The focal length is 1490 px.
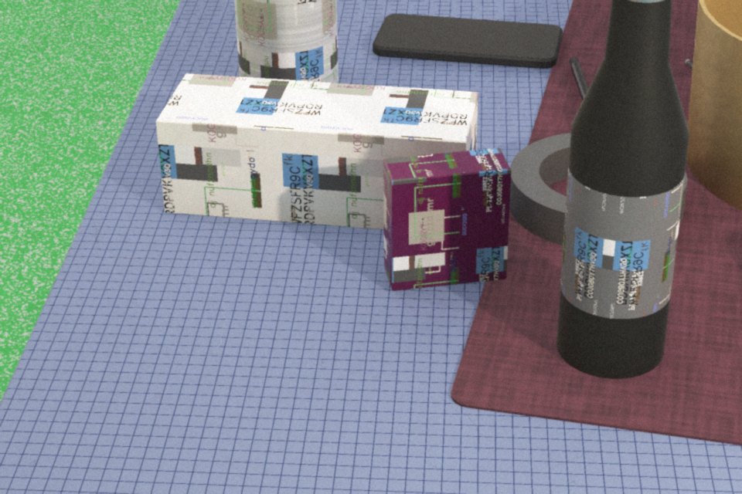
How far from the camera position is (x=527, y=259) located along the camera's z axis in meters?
0.92

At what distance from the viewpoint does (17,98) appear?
2.64m

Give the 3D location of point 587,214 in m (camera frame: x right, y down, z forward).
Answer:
(0.112, -0.017, 0.767)

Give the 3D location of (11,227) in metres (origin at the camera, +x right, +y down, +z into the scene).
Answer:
(-0.548, -0.030, 2.266)

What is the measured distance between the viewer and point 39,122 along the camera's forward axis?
8.399 ft

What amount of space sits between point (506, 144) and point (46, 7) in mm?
2120

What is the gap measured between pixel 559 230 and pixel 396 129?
0.390 ft

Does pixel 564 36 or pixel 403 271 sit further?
pixel 564 36

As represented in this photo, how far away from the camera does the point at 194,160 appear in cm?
94.5

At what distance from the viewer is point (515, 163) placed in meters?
0.97

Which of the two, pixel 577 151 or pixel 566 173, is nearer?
pixel 577 151

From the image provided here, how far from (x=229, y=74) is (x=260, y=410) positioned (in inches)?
16.46

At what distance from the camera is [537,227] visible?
93.5 centimetres

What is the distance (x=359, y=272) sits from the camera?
908 mm

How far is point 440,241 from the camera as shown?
87.3 centimetres

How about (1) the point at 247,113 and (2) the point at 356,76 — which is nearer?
(1) the point at 247,113

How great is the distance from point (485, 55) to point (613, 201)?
0.41 m
